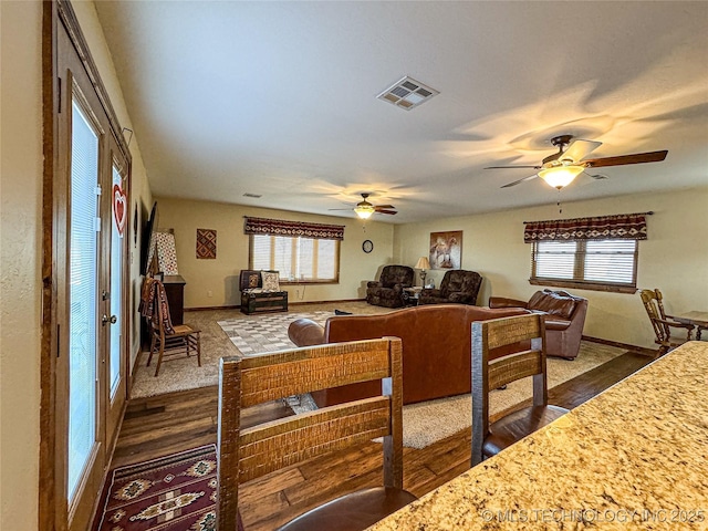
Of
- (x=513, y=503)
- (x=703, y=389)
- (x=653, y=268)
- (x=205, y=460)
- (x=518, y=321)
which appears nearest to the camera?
(x=513, y=503)

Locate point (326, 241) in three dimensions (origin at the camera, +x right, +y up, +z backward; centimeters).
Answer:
(-70, 62, -824)

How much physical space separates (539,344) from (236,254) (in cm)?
665

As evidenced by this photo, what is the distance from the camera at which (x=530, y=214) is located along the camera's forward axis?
618cm

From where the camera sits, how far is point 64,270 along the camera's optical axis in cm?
105

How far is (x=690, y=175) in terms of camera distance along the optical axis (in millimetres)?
3729

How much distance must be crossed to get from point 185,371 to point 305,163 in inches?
103

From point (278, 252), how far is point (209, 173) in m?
3.39

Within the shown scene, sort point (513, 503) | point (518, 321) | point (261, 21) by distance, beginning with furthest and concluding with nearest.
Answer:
point (261, 21)
point (518, 321)
point (513, 503)

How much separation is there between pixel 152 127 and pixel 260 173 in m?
1.50

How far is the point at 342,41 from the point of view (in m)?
1.66

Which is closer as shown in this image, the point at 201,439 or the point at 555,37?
the point at 555,37

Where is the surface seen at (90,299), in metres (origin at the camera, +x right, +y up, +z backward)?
(-1.25, -0.16, -1.51)

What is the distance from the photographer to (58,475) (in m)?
0.96

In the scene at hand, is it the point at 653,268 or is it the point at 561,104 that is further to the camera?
the point at 653,268

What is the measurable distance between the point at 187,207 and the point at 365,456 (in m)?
6.19

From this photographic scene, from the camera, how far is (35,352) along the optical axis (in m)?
0.85

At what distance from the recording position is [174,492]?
1655mm

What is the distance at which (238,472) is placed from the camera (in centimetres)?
73

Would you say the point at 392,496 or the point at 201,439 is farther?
the point at 201,439

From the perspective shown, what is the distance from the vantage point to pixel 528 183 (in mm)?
4270

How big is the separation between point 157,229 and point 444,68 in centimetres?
609

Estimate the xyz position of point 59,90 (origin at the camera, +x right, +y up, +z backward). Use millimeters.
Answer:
(-899, 535, -970)
